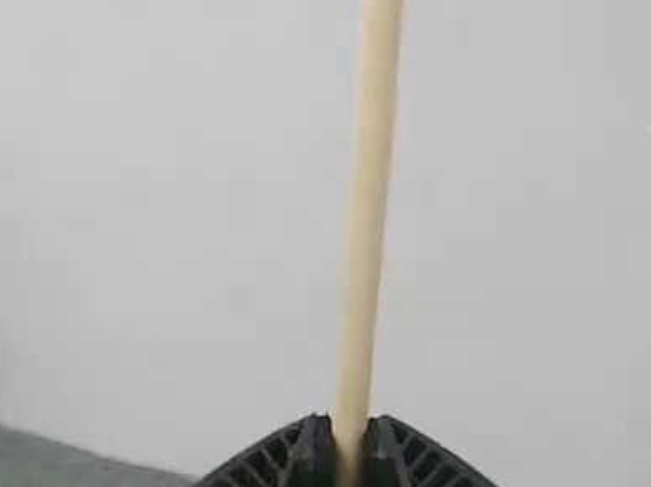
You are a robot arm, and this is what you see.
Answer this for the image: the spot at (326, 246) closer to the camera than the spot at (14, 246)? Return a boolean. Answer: true
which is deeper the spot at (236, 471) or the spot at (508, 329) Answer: the spot at (508, 329)
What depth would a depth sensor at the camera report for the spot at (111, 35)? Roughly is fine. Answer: roughly 0.48 m
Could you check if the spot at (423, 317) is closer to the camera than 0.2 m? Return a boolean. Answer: false
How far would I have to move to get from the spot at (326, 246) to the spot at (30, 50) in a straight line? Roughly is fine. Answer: roughly 0.23 m
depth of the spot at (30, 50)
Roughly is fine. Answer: roughly 0.51 m
